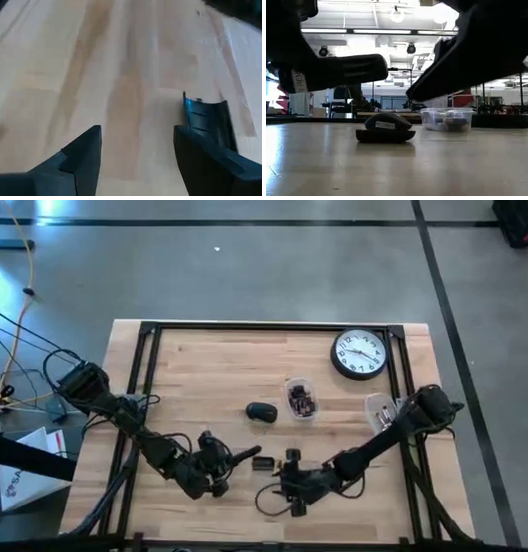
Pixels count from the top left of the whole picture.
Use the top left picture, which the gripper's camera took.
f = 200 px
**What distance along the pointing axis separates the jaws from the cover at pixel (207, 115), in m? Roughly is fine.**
0.06 m in the pointing direction.

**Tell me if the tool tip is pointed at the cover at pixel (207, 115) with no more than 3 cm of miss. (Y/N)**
N

